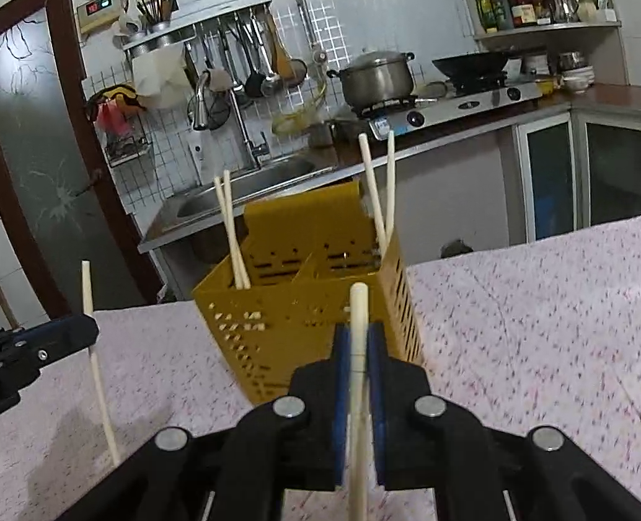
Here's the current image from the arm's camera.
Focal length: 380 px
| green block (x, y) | not found |
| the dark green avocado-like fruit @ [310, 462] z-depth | no dark green avocado-like fruit visible |
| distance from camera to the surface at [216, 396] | 356 mm |
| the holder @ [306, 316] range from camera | 255 mm |
